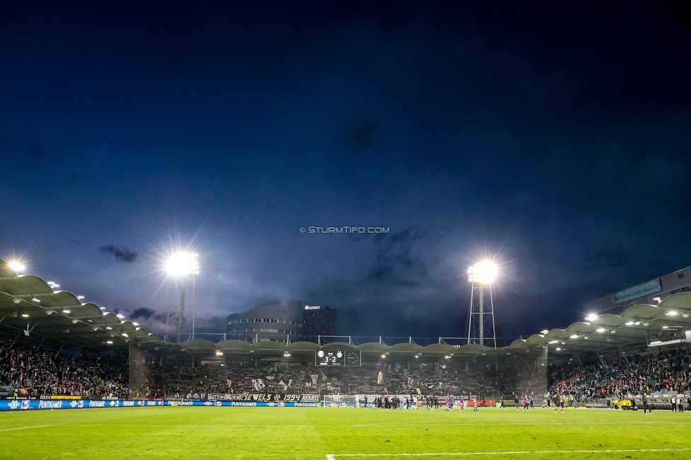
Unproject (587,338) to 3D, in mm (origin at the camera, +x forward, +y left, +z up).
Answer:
(45250, -24955, -11184)

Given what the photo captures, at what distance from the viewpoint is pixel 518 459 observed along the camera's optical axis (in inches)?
326

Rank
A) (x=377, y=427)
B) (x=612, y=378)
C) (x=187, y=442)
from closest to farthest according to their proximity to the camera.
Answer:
(x=187, y=442), (x=377, y=427), (x=612, y=378)

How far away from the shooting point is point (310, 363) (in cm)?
5872

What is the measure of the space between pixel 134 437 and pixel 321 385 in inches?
1795

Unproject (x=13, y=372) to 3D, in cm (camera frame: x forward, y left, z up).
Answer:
(3556, 2689, -1154)

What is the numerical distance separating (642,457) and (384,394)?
46.3 m

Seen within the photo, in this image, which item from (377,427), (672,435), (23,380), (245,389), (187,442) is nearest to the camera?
(187,442)

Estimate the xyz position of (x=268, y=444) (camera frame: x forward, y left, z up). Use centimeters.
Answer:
(1038, 181, -507)

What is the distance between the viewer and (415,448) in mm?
9781

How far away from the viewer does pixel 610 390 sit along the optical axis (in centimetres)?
4203

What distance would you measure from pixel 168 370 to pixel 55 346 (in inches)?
523

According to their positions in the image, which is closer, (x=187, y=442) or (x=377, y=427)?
(x=187, y=442)

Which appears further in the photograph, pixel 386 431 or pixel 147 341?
pixel 147 341

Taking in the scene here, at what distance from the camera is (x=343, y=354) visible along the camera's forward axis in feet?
166

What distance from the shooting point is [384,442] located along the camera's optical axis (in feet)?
35.8

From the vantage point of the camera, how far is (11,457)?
8.24m

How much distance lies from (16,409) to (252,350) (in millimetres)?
27496

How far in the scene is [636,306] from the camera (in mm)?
34875

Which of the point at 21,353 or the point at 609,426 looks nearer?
the point at 609,426

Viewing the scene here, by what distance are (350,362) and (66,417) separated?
3288 centimetres

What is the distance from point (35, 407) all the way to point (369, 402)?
30097 mm

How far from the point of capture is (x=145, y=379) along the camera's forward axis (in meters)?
50.3
